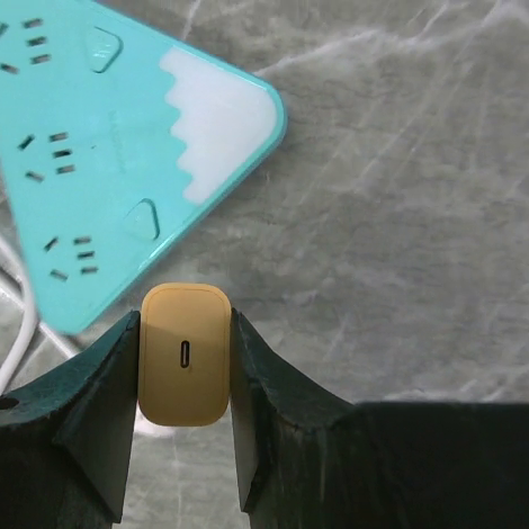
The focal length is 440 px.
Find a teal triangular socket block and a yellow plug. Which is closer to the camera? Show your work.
Teal triangular socket block: pixel (90, 135), depth: about 17.2 cm
Yellow plug: pixel (184, 377), depth: about 13.2 cm
Compare the depths: 13.2 < 17.2
Answer: yellow plug
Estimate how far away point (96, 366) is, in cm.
9.8
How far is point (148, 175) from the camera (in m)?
0.17
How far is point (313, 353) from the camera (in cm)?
23.3
